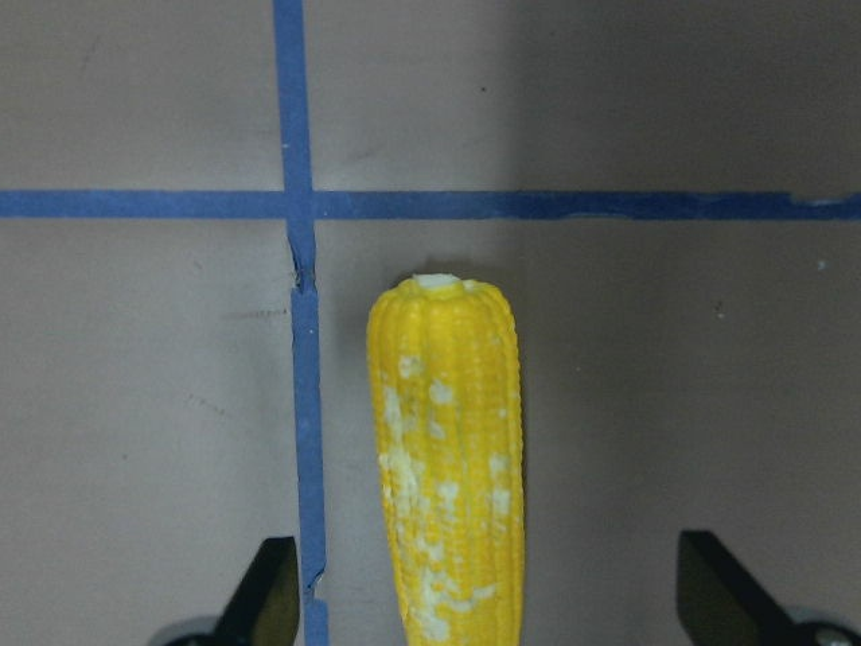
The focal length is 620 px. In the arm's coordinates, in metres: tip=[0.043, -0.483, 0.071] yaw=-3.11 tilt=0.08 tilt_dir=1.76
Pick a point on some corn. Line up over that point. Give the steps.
Corn: pixel (444, 369)
Spot straight below the gripper: (473, 489)
Error right in the image ≈ -0.009 m
Error up in the image ≈ 0.039 m
Image right, in the arm's axes = (cos(yaw), sin(yaw)) = (cos(-3.11), sin(-3.11)) = (-1.000, -0.032)
Image up, in the arm's axes = (-sin(yaw), cos(yaw)) = (0.032, -1.000)
Move = error right · image right + error up · image up = -0.009 · (-1.000, -0.032) + 0.039 · (0.032, -1.000) = (0.010, -0.039) m
Goal = tip + move = (0.043, -0.483) + (0.010, -0.039) = (0.053, -0.522) m
Length of the move = √(0.010² + (-0.039)²) = 0.040 m
Lined up already (within 0.02 m)? 0.040 ≥ 0.02, so no
